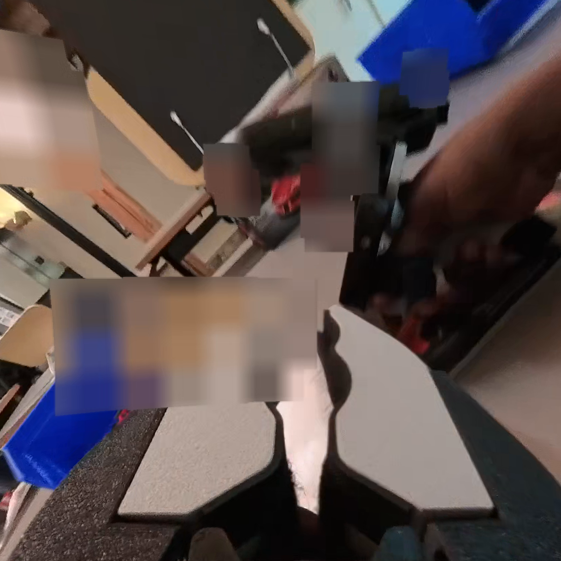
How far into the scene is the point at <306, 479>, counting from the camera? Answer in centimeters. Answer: 21.9 cm
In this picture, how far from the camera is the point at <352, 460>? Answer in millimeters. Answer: 67 mm
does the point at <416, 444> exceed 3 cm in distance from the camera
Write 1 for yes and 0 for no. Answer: 1
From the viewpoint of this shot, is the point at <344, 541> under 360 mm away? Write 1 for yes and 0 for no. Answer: 1
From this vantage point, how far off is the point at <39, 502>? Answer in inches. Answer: 21.4 in
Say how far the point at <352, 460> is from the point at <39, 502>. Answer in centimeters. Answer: 68.2 cm
